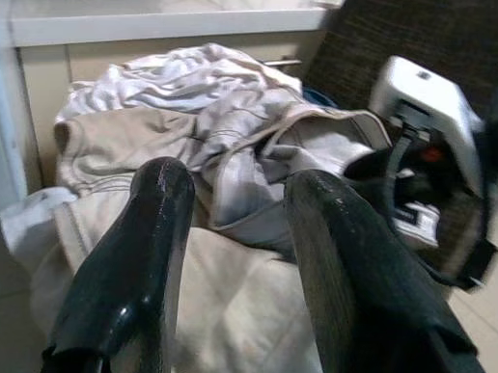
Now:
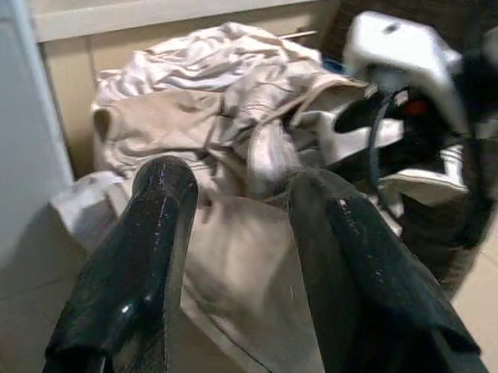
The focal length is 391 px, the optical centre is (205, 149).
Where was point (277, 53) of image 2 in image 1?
[256, 79]
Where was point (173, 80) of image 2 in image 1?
[145, 98]
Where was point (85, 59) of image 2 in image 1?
[63, 67]
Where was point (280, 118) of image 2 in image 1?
[252, 146]
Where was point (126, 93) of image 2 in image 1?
[94, 108]
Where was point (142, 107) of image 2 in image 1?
[108, 123]
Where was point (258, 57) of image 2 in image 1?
[235, 81]
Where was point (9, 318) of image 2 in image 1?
out of view
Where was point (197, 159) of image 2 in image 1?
hidden
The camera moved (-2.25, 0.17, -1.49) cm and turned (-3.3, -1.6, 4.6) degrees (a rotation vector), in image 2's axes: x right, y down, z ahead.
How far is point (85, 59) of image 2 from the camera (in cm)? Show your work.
Same point in image 1: (63, 67)
Lens distortion: small
With the camera's turn undone = (63, 67) rotated by (3.3, 1.6, -4.6) degrees = (66, 55)
Disparity in x = 66 - 85 = -19 px
Pixels from centre = 66 - 205 = -139 px
Depth = (focal length * move right - pixels from centre * move ahead) / disparity = (391 * (-2.25) - (-139) * (-1.49)) / (-19) = (-879.75 - 207.11) / (-19) = -1086.86 / (-19) = 57.2 cm
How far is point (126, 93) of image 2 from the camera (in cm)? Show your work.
Same point in image 1: (94, 108)
Lens distortion: small
With the camera's turn undone = (94, 108) rotated by (3.3, 1.6, -4.6) degrees = (101, 94)
Disparity in x = 101 - 126 = -25 px
Pixels from centre = 101 - 205 = -104 px
Depth = (focal length * move right - pixels from centre * move ahead) / disparity = (391 * (-2.25) - (-104) * (-1.49)) / (-25) = (-879.75 - 154.96) / (-25) = -1034.71 / (-25) = 41.4 cm
